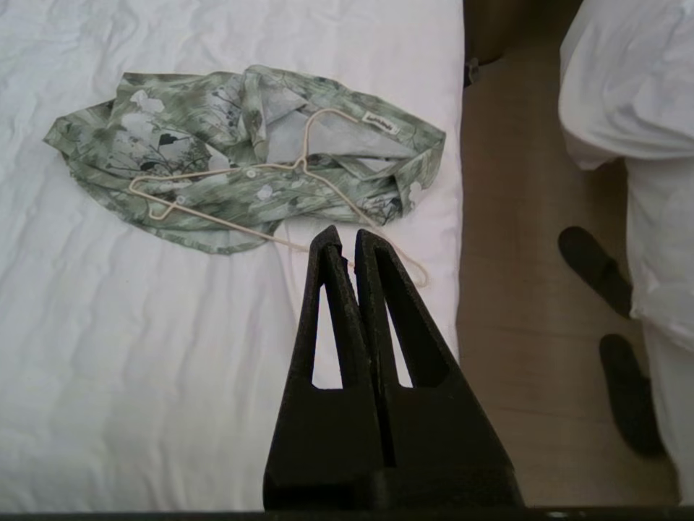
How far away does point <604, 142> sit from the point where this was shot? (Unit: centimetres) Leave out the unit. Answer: 97.8
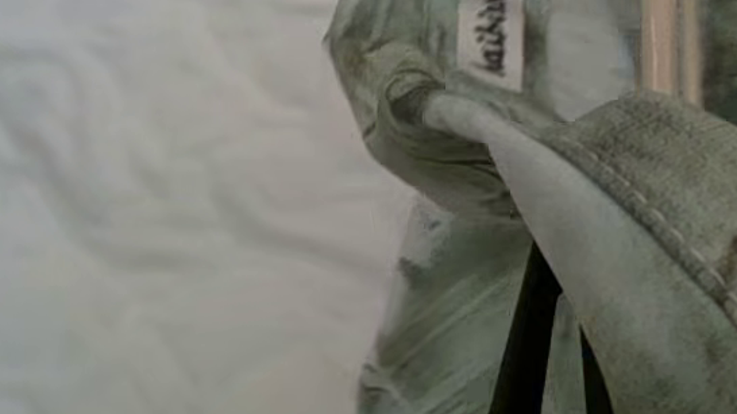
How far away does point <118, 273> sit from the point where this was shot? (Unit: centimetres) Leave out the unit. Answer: 47.7
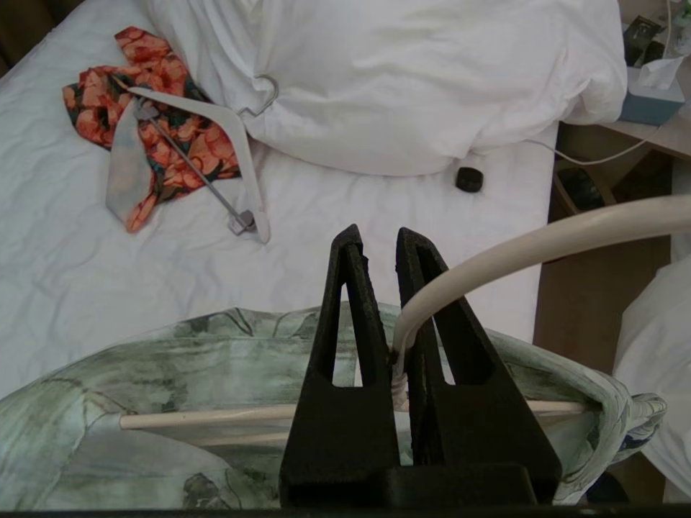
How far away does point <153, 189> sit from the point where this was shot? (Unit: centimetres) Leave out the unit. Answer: 86.1
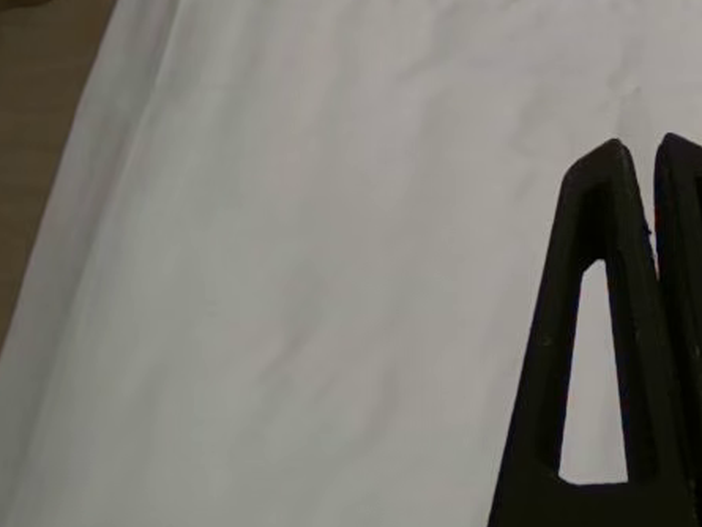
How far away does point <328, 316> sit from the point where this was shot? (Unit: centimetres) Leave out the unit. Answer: 59.7
